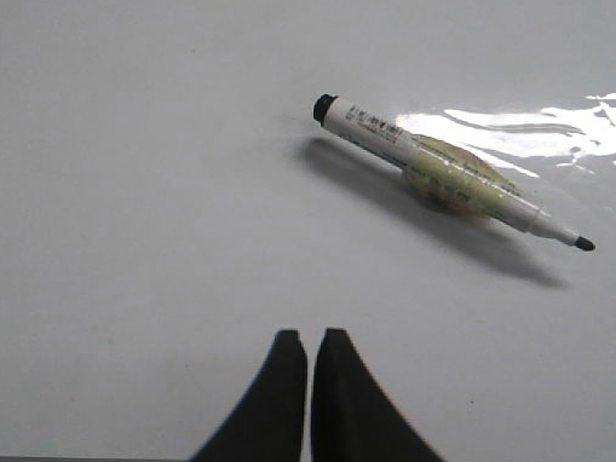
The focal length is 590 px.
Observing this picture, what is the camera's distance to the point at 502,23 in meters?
0.306

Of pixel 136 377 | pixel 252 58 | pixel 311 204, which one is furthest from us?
pixel 252 58

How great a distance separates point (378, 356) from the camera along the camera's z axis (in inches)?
9.89

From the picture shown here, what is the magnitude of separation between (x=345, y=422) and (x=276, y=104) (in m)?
0.230

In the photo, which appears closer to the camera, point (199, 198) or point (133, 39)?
point (199, 198)

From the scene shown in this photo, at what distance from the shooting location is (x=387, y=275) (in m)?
0.263

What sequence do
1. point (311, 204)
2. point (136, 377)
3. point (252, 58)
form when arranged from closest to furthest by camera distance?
point (136, 377) → point (311, 204) → point (252, 58)

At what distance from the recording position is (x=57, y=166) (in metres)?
0.281

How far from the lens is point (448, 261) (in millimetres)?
264

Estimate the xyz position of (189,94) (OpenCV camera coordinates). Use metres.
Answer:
(-0.059, -0.068, 0.295)

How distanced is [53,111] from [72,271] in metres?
0.083

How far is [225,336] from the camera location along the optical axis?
10.01 inches

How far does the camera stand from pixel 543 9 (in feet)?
1.011

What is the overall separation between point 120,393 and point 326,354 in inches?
6.70

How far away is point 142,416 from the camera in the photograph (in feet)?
0.801

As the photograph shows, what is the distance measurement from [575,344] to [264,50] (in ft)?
0.657

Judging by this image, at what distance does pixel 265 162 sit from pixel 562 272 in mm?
141

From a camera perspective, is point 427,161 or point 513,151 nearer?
point 427,161

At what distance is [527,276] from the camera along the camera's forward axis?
26.1 cm

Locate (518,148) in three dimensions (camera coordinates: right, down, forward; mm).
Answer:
(100, -39, 282)

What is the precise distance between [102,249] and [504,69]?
0.212m

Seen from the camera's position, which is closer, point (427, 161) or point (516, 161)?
point (427, 161)

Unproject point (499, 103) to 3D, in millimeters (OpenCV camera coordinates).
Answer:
(94, -63, 290)
